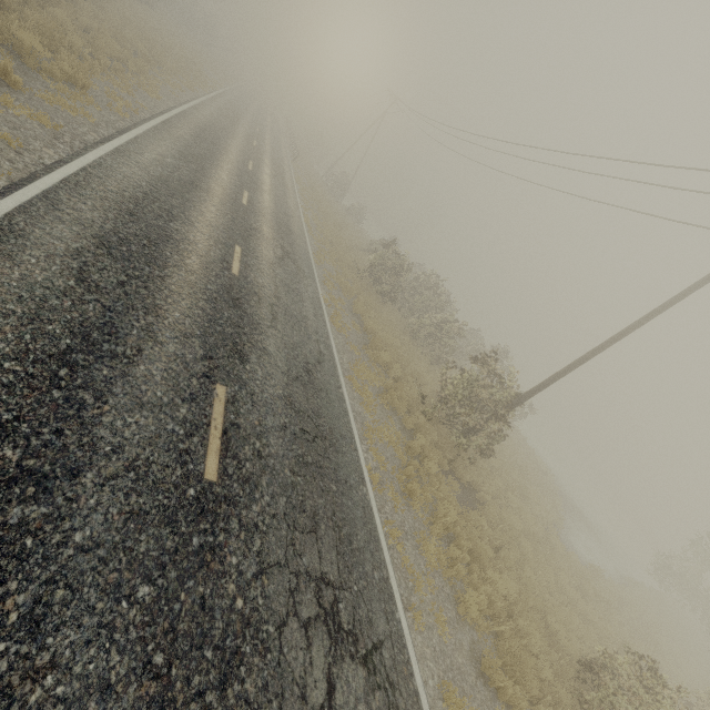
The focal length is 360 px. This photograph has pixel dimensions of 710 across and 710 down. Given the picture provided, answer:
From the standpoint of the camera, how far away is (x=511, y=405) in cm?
1267

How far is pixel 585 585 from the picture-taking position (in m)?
13.6

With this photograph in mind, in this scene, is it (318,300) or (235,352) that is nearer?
(235,352)

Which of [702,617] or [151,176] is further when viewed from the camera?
[702,617]

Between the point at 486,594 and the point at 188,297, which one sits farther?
the point at 486,594

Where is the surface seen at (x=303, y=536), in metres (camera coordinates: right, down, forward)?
(-0.75, 2.63, 5.15)

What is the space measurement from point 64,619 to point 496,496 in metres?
14.3

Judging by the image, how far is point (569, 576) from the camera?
42.9 ft

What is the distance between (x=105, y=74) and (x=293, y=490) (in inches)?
618

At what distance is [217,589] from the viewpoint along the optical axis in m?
3.79

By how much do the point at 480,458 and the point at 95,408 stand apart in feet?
42.0

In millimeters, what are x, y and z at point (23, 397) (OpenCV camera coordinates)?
(-3420, 441, 3666)

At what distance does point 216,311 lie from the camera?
7.28m

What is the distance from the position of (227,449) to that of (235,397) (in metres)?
1.09

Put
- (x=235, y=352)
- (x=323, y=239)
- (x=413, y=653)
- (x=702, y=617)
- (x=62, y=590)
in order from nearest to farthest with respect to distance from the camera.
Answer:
(x=62, y=590), (x=413, y=653), (x=235, y=352), (x=323, y=239), (x=702, y=617)

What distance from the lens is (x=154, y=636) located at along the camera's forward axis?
3154 mm

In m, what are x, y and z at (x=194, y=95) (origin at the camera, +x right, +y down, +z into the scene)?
(-9.44, -15.26, 20.91)

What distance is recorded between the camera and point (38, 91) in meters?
8.26

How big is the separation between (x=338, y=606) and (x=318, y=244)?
17722 millimetres

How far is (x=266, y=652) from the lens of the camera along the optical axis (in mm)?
3752

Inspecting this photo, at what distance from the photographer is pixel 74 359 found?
4.34m

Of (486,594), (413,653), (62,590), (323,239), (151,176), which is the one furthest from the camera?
(323,239)
